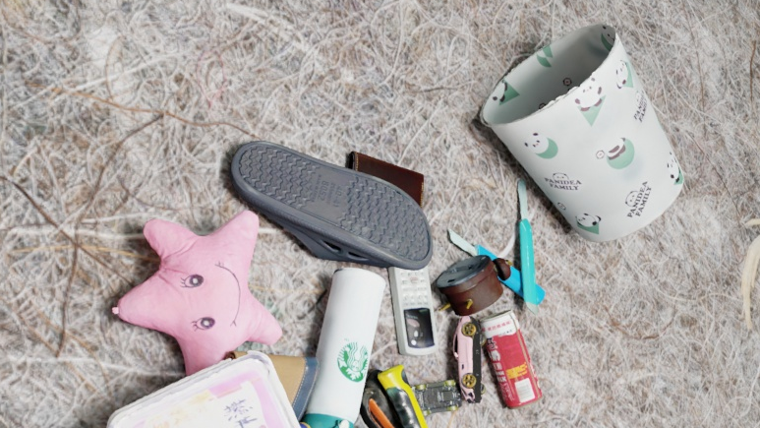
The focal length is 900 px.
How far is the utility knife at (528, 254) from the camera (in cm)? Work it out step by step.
Opposite edges: (524, 179), (532, 312)
True size across the view ≈ 19.9 cm
Size in the image = √((532 − 524)² + (312 − 179)²) = 133 px
Depth = focal length × true size / size in the image = 900 × 19.9 / 133 = 134.7 cm
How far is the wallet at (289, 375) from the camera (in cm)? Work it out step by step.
Opposite edges: (228, 352), (302, 417)
True size across the view ≈ 11.1 cm
Size in the image = √((302 − 228)² + (417 − 352)²) = 98 px
Depth = focal length × true size / size in the image = 900 × 11.1 / 98 = 101.9 cm
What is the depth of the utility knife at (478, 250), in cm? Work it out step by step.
Opposite edges: (449, 229), (543, 299)
True size across the view ≈ 17.1 cm
Size in the image = √((543 − 449)² + (299 − 229)²) = 117 px
Depth = focal length × true size / size in the image = 900 × 17.1 / 117 = 131.5 cm
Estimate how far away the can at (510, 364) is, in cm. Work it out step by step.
Opposite edges: (493, 315), (525, 405)
True size across the view ≈ 13.4 cm
Size in the image = √((525 − 493)² + (405 − 315)²) = 96 px
Depth = focal length × true size / size in the image = 900 × 13.4 / 96 = 125.6 cm
